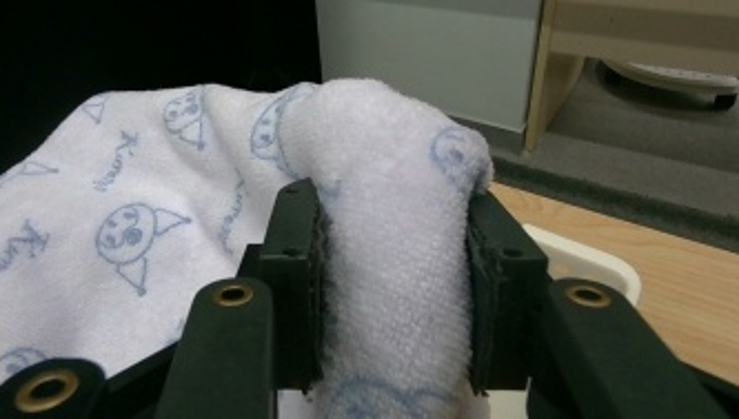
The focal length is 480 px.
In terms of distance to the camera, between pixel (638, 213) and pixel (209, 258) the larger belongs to pixel (638, 213).
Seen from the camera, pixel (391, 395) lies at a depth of 82 mm.
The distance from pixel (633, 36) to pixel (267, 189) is 1286 mm.
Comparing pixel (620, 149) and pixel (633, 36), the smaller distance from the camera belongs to pixel (633, 36).
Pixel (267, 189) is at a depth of 133 mm.
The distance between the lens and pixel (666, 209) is 1272 mm.
